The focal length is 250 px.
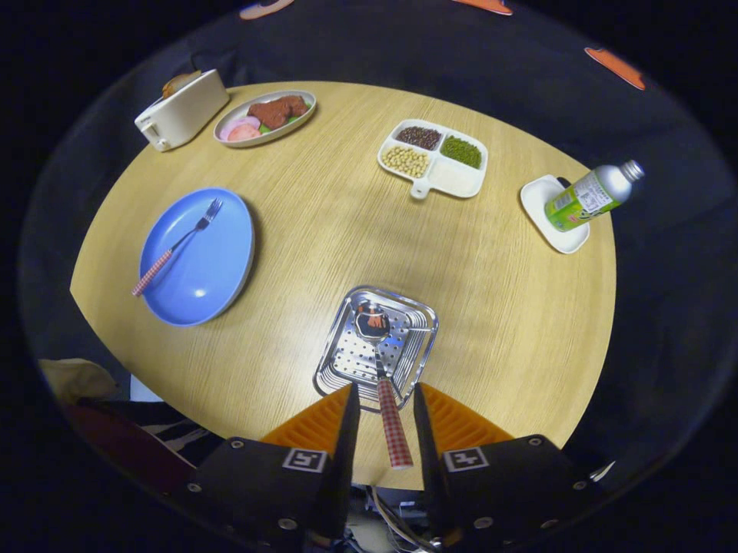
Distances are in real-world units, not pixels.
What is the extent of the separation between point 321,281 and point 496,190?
282mm

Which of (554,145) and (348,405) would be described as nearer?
(348,405)

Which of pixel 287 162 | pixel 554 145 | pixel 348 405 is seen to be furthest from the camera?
pixel 554 145

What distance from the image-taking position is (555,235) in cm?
28.8

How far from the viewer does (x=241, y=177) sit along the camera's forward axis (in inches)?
12.28

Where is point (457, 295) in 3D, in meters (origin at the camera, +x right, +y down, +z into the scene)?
(0.101, 0.024, 0.274)

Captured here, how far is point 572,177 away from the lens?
1.076 feet

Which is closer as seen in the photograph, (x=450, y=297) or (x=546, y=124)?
(x=450, y=297)

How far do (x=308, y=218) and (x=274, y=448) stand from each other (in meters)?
0.28

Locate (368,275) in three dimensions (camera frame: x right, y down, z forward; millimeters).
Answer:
(-1, -2, 278)

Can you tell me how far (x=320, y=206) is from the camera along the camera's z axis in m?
0.30

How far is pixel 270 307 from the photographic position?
268 mm

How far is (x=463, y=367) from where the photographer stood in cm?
25.3

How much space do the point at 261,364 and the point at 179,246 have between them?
22.0cm

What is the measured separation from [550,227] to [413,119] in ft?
0.95

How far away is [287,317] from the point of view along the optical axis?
266 millimetres

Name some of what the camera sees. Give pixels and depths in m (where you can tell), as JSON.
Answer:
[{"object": "blue plate", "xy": [223, 269], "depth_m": 0.272}, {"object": "bottle", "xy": [592, 196]}, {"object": "toaster", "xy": [181, 111]}, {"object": "wire cutlery holder", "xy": [419, 338]}, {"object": "round wooden table", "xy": [319, 223], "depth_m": 0.293}, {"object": "divided bean tray", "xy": [433, 157], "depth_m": 0.299}]

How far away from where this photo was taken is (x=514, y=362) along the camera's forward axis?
0.26 meters
